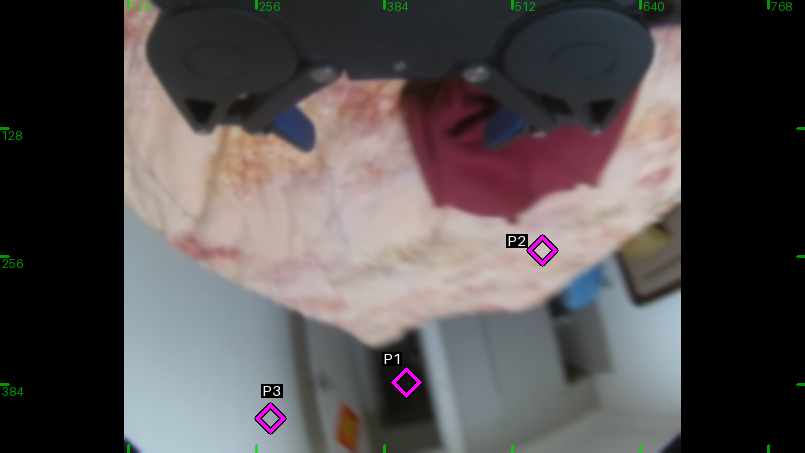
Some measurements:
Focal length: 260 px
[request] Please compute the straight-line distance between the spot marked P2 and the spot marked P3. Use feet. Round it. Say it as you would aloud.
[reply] seven feet
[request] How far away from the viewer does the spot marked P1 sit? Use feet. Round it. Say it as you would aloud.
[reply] twelve feet
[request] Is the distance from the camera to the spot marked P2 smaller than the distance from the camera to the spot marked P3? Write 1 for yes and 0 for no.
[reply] 1
